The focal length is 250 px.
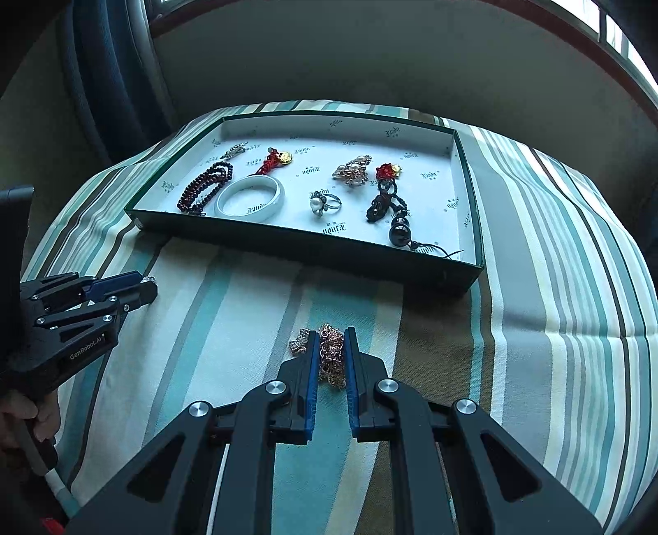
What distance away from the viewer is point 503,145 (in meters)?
0.340

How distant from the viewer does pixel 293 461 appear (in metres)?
0.115

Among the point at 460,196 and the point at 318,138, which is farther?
the point at 318,138

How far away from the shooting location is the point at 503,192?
9.25 inches

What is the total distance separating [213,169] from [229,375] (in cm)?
23.5

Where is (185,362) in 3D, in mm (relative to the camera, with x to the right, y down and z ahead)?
(-103, 61, 148)

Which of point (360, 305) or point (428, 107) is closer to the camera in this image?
point (360, 305)

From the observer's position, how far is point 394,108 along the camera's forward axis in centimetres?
40.7

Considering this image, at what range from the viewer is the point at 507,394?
0.122m

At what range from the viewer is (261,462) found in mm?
44

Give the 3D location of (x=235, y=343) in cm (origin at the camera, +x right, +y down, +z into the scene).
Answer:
(-6.4, 4.5, 15.6)

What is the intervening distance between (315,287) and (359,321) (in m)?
0.039

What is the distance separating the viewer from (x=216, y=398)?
13.5 cm

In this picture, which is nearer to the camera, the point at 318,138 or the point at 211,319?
the point at 211,319

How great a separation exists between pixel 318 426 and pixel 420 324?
91 mm

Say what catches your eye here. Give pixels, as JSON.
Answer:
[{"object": "rhinestone pendant", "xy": [300, 345]}, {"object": "bunched rose-gold chain", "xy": [331, 356]}]

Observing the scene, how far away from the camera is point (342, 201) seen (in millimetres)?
223

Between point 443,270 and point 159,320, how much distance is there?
0.214 meters
